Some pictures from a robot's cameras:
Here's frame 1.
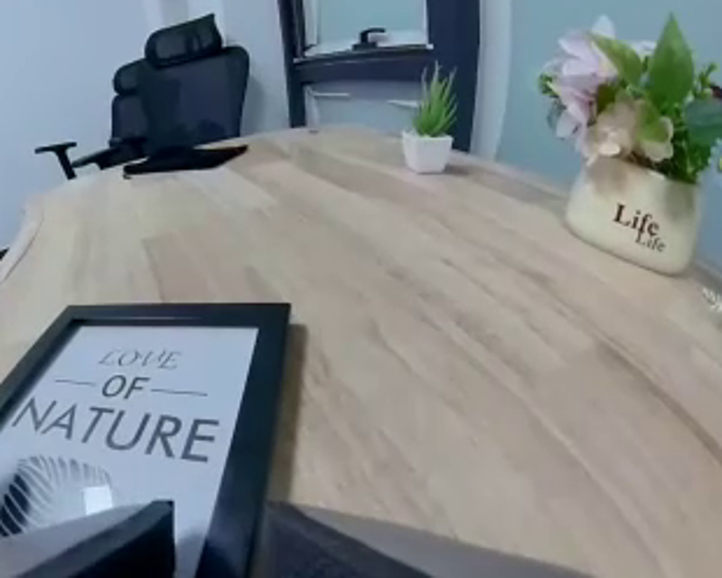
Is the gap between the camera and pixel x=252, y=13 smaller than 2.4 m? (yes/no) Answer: yes
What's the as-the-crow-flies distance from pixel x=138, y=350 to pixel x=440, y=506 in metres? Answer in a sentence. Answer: The distance of pixel x=138, y=350 from pixel x=440, y=506 is about 0.157 m.
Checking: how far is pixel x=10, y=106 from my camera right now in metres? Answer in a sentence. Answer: Pixel x=10, y=106 has a depth from the camera of 1.388 m.
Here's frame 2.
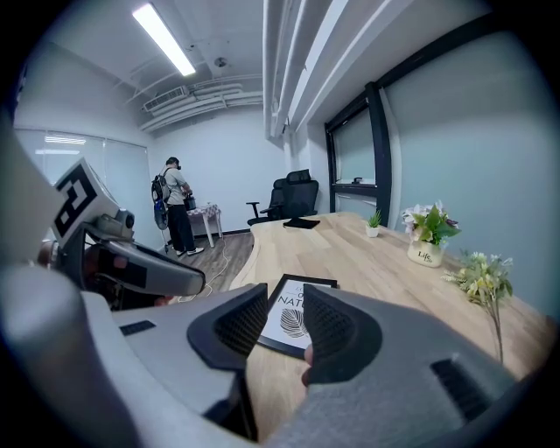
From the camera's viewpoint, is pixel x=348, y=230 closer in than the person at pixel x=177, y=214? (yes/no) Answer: yes
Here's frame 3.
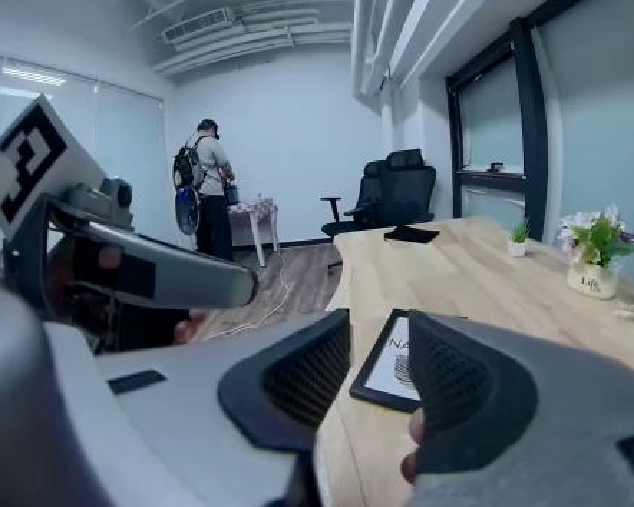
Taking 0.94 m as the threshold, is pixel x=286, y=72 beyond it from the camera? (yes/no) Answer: yes
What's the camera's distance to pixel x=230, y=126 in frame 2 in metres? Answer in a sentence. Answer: The depth of pixel x=230, y=126 in frame 2 is 2.317 m.
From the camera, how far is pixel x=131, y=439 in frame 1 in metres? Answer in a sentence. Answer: The distance between the lens and pixel x=131, y=439 in frame 1 is 0.111 m.
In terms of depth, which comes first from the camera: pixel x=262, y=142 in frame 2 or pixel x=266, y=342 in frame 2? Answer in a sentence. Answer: Checking pixel x=262, y=142 in frame 2 against pixel x=266, y=342 in frame 2, the one with less depth is pixel x=266, y=342 in frame 2.
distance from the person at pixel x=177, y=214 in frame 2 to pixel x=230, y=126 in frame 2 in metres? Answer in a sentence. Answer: As the crow flies, the person at pixel x=177, y=214 in frame 2 to pixel x=230, y=126 in frame 2 is 2.051 m.
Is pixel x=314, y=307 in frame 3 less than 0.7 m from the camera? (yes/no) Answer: no
